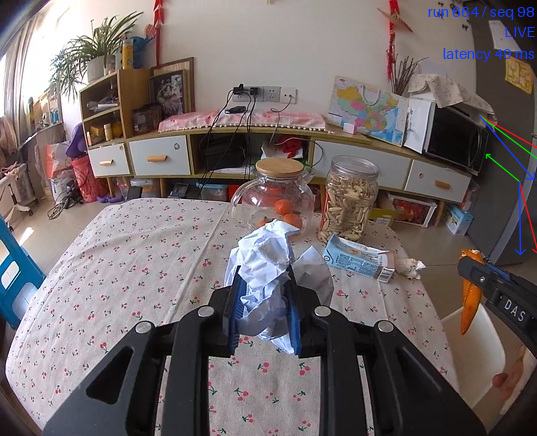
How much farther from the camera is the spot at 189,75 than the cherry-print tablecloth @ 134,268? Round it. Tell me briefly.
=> Approximately 0.59 metres.
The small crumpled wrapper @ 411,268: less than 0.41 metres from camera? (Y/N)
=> Y
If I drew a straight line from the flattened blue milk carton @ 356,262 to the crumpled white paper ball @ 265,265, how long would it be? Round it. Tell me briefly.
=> roughly 0.24 metres
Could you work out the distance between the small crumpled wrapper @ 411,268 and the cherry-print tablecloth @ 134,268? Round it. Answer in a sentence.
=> I'd say 0.49 metres.
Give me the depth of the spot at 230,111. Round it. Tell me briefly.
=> 0.84 metres.
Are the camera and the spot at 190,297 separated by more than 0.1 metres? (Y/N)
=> Y
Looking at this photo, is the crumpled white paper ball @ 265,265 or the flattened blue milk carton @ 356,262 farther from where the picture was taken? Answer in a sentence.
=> The flattened blue milk carton sits farther back.
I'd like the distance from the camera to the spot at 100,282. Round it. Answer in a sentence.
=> Its depth is about 0.27 metres.
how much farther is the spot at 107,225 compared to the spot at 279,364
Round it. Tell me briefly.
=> Estimated 0.20 metres.
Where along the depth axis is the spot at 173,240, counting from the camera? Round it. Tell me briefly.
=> Looks like 0.37 metres.
